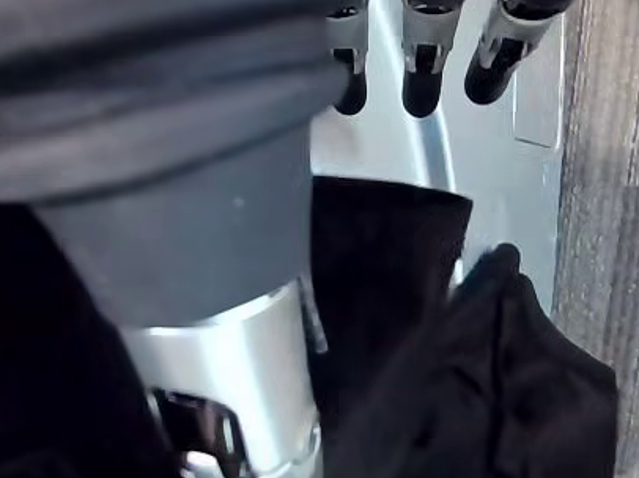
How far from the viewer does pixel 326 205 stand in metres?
0.16

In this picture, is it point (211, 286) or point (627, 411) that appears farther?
point (627, 411)

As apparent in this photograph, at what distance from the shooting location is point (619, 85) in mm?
320

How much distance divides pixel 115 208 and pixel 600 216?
0.36m

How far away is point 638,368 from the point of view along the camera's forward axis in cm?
32.6

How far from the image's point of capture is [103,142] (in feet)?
0.16

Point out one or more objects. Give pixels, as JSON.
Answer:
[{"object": "dark fabric", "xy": [491, 433]}]

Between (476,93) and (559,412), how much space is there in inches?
5.94

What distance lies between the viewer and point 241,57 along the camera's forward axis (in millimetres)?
48

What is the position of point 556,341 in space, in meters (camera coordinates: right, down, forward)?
(0.118, 0.051, 0.230)

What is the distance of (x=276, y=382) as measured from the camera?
0.07 meters

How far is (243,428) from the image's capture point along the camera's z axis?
0.220 feet

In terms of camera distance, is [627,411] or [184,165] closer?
[184,165]

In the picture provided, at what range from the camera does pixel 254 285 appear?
0.201 ft

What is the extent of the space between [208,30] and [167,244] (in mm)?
23

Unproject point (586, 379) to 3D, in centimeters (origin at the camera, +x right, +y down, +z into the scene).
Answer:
(13.2, 7.0, 22.8)

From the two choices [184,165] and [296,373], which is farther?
[296,373]
